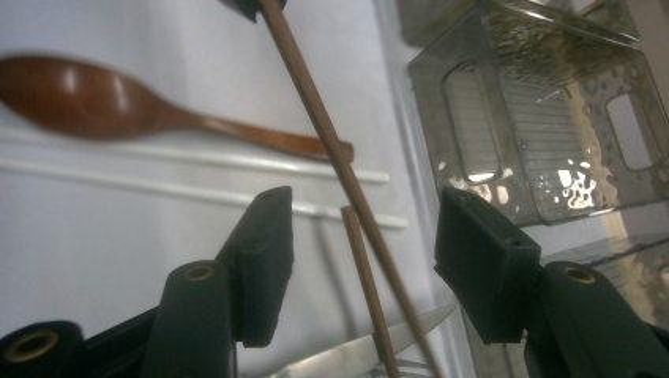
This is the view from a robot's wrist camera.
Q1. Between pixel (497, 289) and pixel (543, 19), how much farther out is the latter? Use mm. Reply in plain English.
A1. 188 millimeters.

